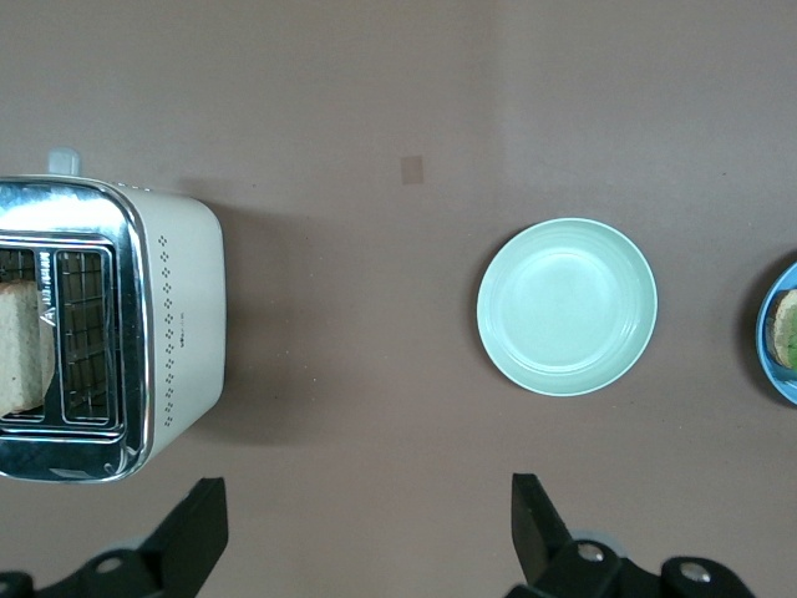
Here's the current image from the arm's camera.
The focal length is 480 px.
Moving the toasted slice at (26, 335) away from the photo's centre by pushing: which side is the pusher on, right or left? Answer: right
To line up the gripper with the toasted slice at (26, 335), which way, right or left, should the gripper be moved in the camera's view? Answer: left
